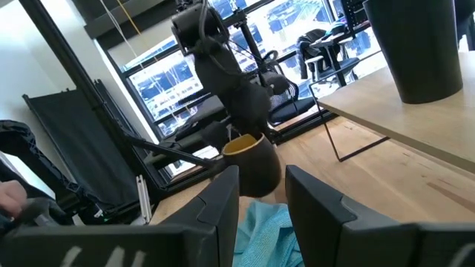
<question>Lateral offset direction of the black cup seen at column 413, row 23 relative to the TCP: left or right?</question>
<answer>right</answer>
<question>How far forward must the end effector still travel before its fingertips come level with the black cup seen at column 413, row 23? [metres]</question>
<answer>0.169</answer>
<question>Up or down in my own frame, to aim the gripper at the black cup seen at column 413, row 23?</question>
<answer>up</answer>
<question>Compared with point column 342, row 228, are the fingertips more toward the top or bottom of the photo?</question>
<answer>top</answer>
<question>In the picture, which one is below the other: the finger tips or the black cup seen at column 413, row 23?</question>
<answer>the finger tips</answer>
